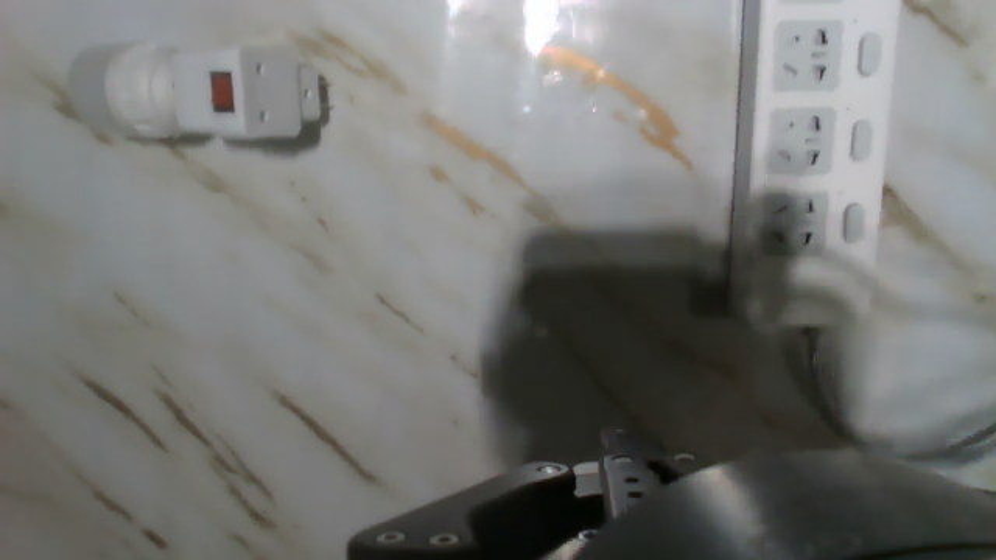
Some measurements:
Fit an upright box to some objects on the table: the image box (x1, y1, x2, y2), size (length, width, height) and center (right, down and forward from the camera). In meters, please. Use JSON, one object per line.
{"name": "white plug adapter", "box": [68, 44, 322, 140], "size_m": [0.125, 0.046, 0.079], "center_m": [-0.159, -0.098, 0.372]}

